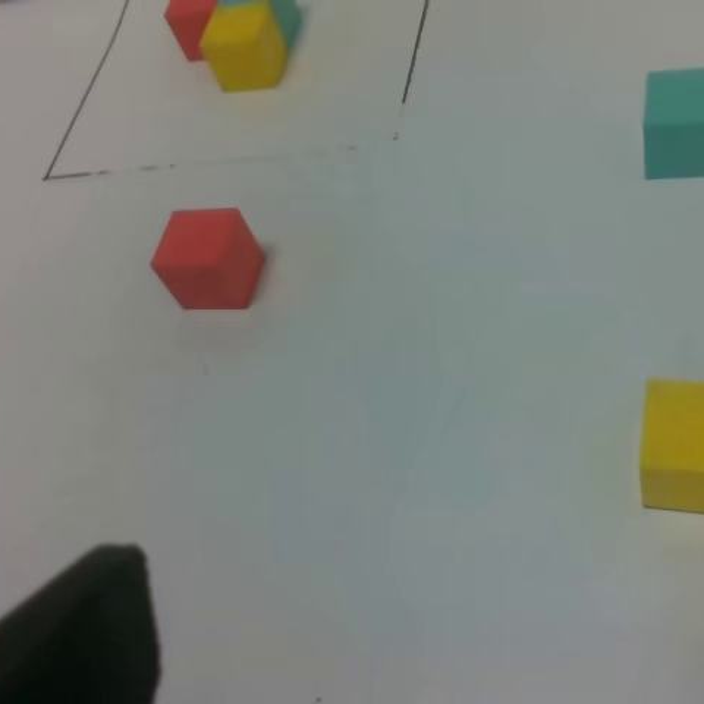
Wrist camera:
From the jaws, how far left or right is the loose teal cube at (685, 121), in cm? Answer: 14cm to the right
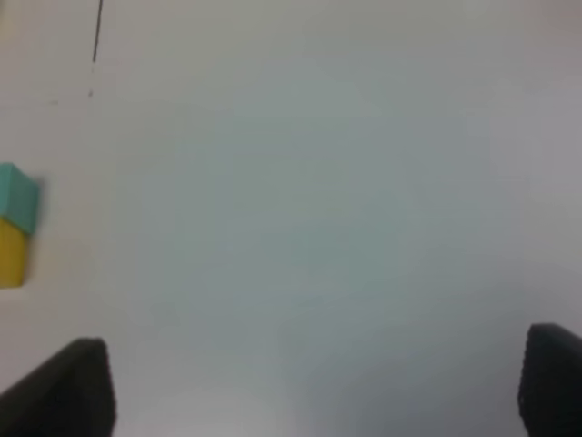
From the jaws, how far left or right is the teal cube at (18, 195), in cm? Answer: 18cm to the left
